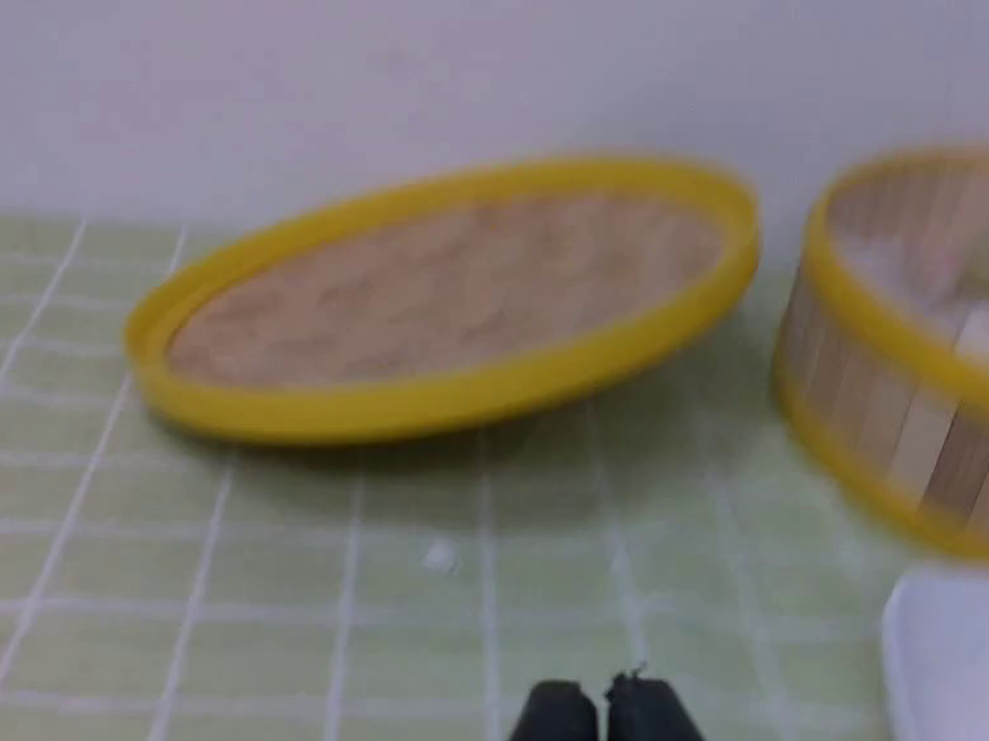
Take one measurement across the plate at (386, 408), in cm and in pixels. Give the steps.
Actual span ≈ 23.3 cm
Opposite edges: (134, 376), (757, 231)
Span in the image = √((757 − 134)² + (376 − 231)²) = 640 px
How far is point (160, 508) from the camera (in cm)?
38.9
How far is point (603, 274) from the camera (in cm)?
47.8
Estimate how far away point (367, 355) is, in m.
0.46
